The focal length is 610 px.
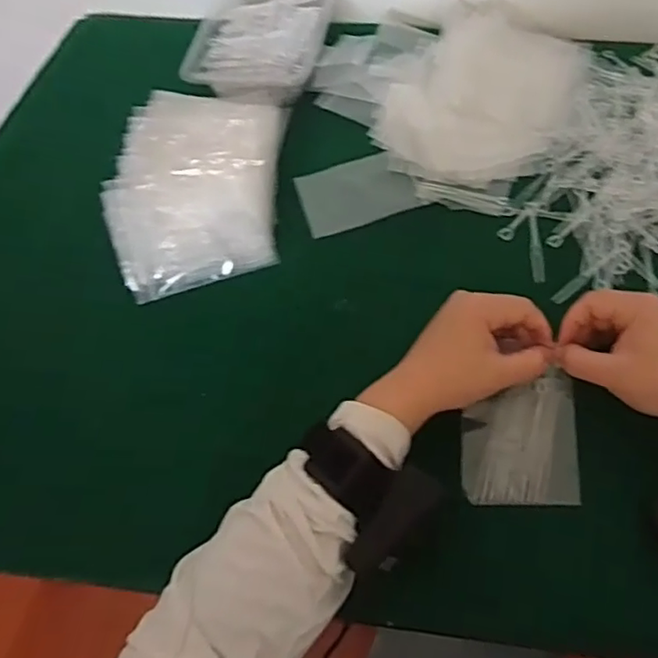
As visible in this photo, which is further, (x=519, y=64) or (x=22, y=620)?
(x=22, y=620)

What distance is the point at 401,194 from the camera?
1.860ft

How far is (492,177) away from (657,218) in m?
0.154

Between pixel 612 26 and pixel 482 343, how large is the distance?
1.955 ft

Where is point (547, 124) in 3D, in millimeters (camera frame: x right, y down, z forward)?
(219, -201, 563)

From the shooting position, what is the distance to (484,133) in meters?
0.563

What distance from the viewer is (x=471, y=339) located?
1.338 ft

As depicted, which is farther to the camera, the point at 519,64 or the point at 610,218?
the point at 519,64

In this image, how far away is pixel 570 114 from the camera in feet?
1.846

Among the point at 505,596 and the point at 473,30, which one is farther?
the point at 473,30

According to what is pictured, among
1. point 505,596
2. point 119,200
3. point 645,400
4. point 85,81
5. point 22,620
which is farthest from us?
point 22,620

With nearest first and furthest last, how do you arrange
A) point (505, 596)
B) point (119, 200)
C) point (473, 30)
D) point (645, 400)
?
1. point (645, 400)
2. point (505, 596)
3. point (119, 200)
4. point (473, 30)

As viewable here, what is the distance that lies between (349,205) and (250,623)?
0.349 meters

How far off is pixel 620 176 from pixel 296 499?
0.390 m

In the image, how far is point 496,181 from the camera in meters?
0.550

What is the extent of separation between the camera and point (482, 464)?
1.386 feet

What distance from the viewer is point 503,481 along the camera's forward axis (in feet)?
1.365

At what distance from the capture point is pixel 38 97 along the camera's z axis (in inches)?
28.50

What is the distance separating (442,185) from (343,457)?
0.280 meters

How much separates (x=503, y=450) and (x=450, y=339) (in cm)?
8.8

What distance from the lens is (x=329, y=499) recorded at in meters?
0.382

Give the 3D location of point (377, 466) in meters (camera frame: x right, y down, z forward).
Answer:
(0.037, 0.088, 0.401)

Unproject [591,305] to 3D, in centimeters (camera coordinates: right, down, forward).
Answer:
(18.7, -1.6, 40.3)
